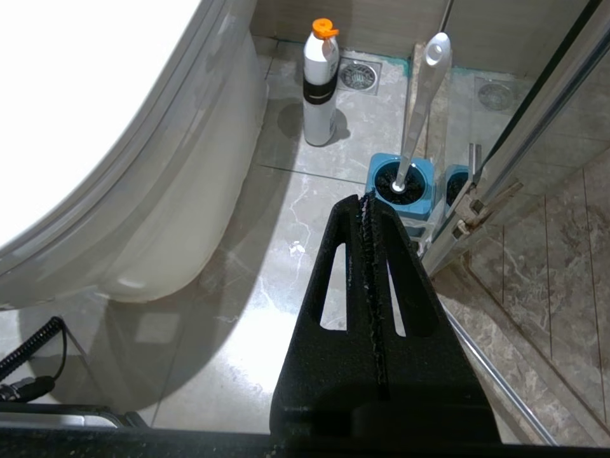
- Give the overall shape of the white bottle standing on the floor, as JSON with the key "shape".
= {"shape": "cylindrical"}
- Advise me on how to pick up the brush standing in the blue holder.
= Grip its handle and lift straight up.
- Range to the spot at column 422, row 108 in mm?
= 454
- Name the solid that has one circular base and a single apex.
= A cone.
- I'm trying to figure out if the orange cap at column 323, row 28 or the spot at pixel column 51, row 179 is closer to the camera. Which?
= spot at pixel column 51, row 179
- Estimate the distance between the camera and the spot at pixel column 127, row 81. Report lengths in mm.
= 356
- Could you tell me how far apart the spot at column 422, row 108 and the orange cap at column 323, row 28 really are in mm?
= 255
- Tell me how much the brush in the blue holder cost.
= Can't tell from the photo.
